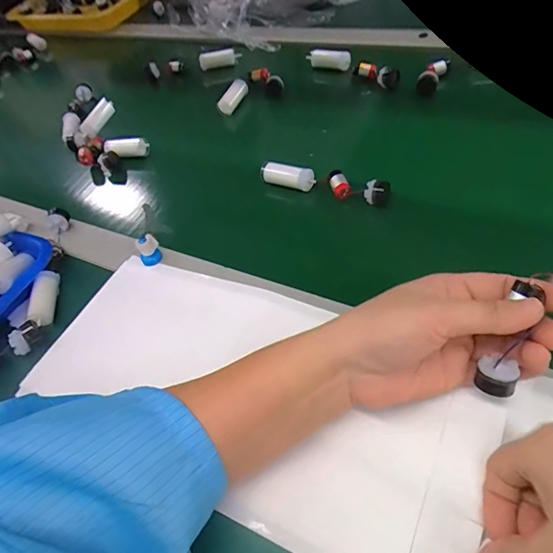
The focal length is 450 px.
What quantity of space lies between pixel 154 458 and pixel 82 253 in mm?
309

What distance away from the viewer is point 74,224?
1.549 ft

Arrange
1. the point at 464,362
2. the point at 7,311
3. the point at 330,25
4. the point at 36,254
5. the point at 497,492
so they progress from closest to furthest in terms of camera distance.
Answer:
the point at 497,492, the point at 464,362, the point at 7,311, the point at 36,254, the point at 330,25

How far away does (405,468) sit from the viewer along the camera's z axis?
0.26 metres

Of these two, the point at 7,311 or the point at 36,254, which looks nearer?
the point at 7,311

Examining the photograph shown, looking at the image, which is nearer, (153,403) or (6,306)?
(153,403)

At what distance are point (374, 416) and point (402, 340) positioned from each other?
2.38 inches

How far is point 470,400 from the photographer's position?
0.887 feet

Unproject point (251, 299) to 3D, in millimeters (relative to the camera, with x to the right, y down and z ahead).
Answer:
(-20, 18, 357)

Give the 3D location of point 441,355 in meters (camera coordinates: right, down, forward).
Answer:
(0.099, 0.047, 0.270)

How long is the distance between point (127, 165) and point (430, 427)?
45.0 cm

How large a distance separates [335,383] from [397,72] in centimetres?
41.5

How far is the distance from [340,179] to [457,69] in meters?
0.23

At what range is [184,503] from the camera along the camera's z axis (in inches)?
8.97

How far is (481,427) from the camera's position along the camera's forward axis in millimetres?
261

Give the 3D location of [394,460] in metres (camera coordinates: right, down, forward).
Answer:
(0.067, 0.105, 0.258)

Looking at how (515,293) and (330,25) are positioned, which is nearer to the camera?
(515,293)

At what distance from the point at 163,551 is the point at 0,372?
0.722 feet

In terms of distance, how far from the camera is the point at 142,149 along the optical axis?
0.54 meters

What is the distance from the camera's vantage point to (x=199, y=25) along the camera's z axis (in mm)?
738

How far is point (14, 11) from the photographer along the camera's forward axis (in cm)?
92.6

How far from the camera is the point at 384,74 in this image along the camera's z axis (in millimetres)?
531

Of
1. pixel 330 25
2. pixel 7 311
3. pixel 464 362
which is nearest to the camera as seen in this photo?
pixel 464 362
